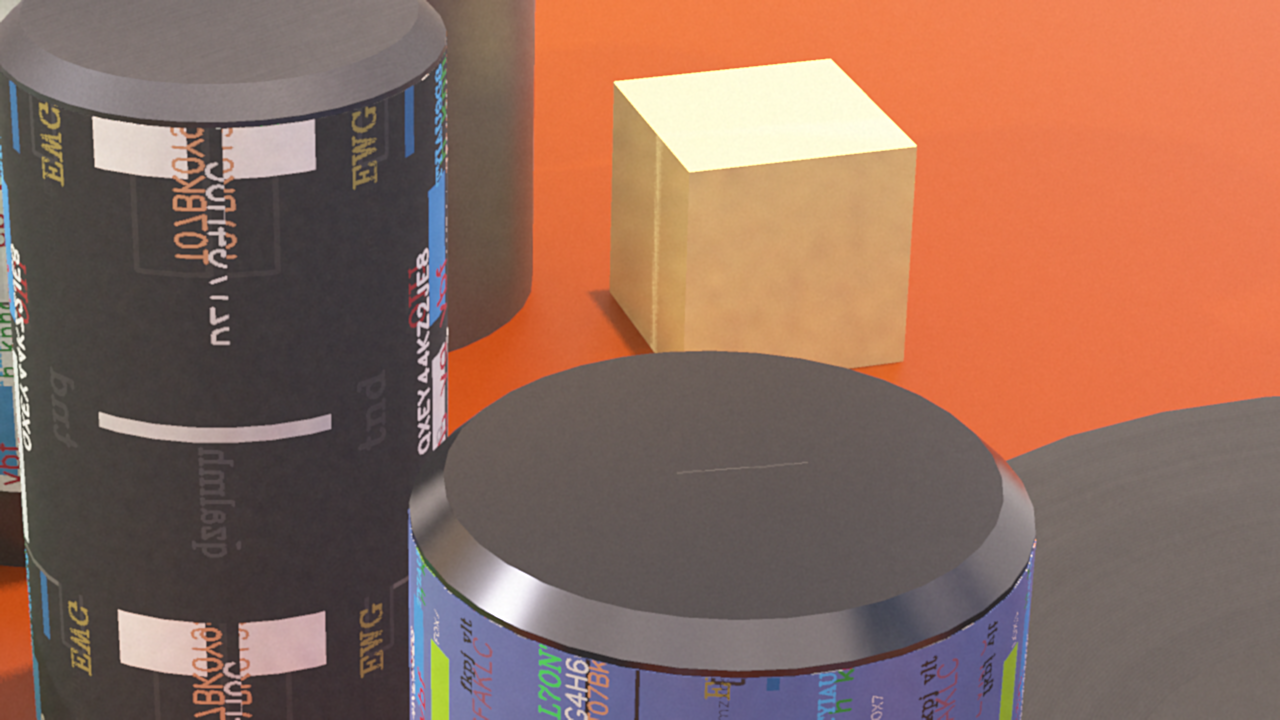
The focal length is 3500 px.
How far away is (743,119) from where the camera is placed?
26.60 inches

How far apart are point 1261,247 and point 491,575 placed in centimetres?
37.7

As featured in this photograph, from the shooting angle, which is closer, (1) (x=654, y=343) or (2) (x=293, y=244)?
(2) (x=293, y=244)

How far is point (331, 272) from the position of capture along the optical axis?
0.500 metres

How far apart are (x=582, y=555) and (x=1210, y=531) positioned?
23.3 centimetres

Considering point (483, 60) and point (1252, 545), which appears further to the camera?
point (483, 60)

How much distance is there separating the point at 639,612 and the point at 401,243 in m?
0.136

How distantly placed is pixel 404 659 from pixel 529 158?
0.583 feet

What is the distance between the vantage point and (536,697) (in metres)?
0.391

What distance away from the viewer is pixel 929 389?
67.6 cm

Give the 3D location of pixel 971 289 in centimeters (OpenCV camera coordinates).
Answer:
(6.8, -1.4, 71.6)

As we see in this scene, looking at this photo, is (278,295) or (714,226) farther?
(714,226)

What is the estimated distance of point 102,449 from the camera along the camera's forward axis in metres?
0.512

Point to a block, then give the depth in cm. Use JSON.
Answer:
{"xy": [762, 214], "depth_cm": 66.2}

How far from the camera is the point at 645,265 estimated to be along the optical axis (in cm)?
68.6

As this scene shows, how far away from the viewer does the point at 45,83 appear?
1.615 ft

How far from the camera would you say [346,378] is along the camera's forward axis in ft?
1.670

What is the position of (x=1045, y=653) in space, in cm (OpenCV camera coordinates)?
(6.6, 4.8, 57.0)
